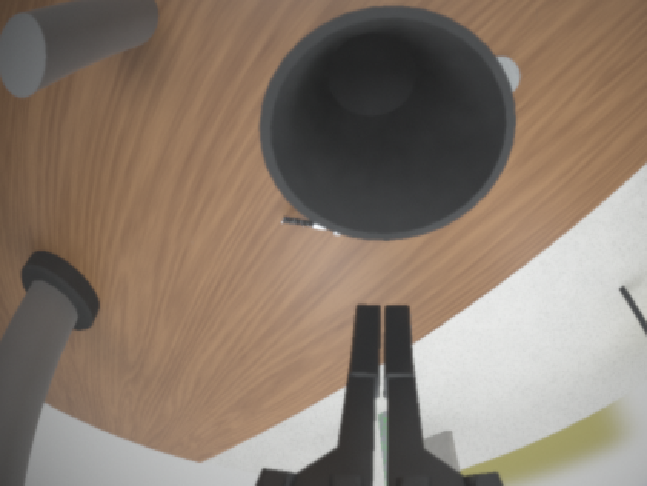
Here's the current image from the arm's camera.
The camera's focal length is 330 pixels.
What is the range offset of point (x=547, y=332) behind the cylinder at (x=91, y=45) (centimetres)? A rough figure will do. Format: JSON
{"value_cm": 128}
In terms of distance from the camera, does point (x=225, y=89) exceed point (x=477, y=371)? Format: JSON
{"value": false}
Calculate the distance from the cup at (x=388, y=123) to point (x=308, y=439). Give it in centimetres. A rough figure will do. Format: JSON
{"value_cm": 280}
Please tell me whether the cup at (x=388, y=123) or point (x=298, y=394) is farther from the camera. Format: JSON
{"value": "point (x=298, y=394)"}
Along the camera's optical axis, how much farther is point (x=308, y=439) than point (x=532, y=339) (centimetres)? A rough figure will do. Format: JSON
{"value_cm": 100}
